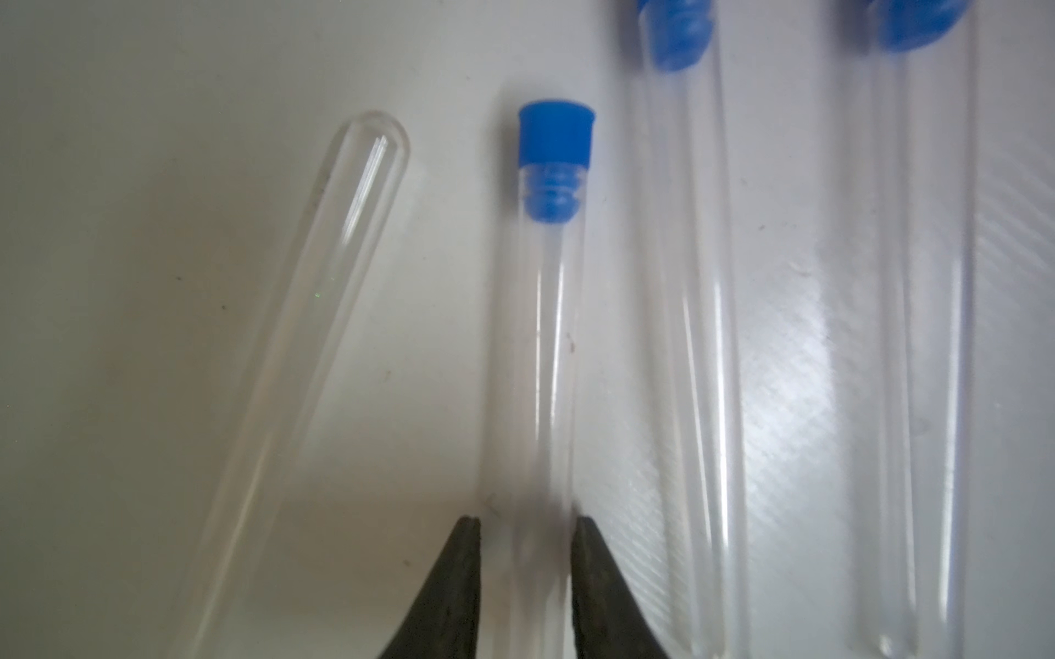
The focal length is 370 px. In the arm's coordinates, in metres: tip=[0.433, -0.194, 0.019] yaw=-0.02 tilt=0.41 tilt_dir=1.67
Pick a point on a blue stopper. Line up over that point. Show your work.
Blue stopper: pixel (683, 37)
Spot straight below the gripper: (526, 533)
Gap right in the image: about 0.034 m
Gap up in the image: about 0.108 m
Image right, in the arm's axes = (cos(yaw), sin(yaw)) = (cos(-0.02), sin(-0.02)) = (1.000, -0.020)
Image up, in the arm's axes = (-sin(yaw), cos(yaw)) = (0.020, 1.000)
Move = gap right * image right + gap up * image up = 0.034 * (1.000, -0.020) + 0.108 * (0.020, 1.000) = (0.036, 0.107) m
Goal = tip + move = (0.433, -0.194) + (0.036, 0.107) = (0.469, -0.087) m
Length of the move = sqrt(0.036^2 + 0.107^2) = 0.113 m
Lined up before the move (within 0.02 m)? 0.113 >= 0.02, so no
